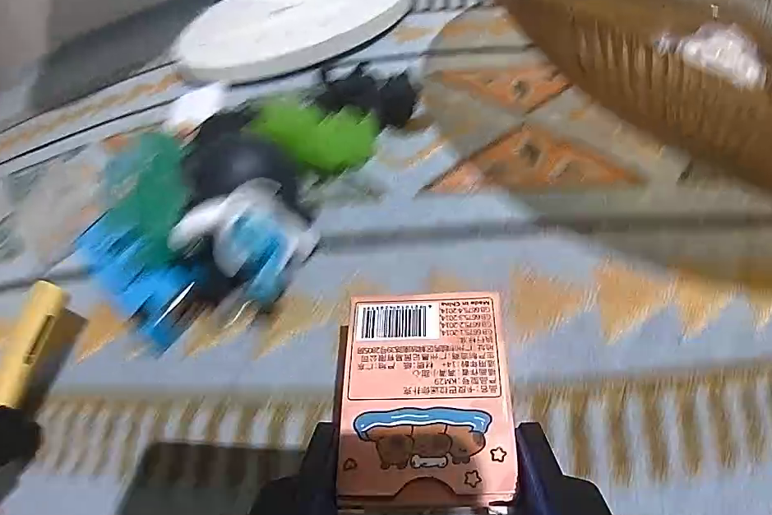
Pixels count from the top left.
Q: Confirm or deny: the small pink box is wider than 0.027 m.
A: Yes.
